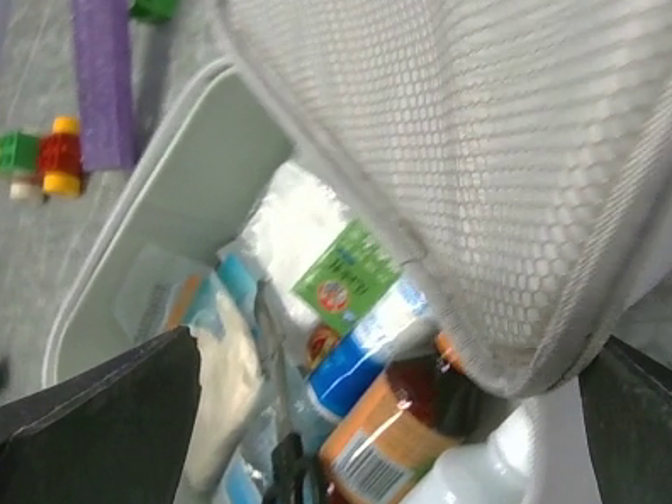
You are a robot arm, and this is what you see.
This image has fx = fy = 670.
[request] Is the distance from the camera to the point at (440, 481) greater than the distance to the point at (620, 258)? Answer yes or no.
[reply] Yes
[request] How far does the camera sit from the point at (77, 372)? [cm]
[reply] 39.0
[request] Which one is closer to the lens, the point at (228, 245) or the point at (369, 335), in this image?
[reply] point at (369, 335)
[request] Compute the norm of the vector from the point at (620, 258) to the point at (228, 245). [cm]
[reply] 30.1
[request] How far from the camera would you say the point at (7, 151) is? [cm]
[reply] 57.4
